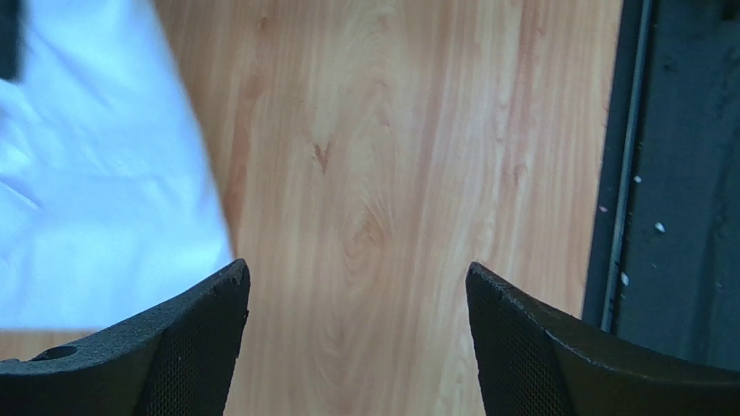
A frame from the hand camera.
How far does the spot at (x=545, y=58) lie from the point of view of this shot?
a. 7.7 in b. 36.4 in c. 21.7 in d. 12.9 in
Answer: d
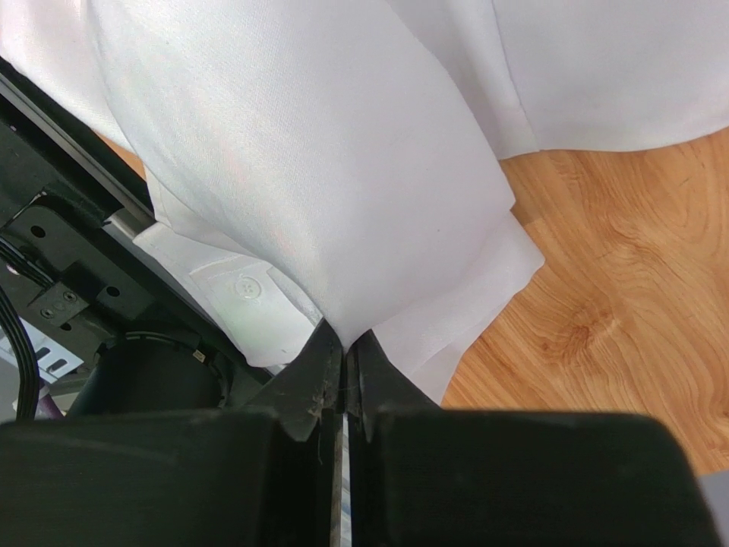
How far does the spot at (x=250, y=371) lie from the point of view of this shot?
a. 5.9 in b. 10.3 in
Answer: b
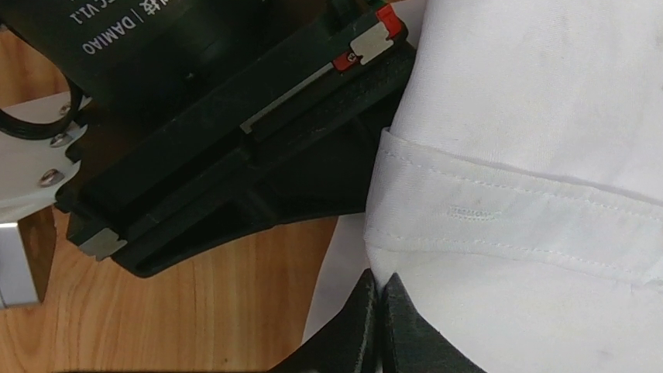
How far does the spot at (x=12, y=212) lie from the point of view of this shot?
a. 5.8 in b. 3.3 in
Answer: a
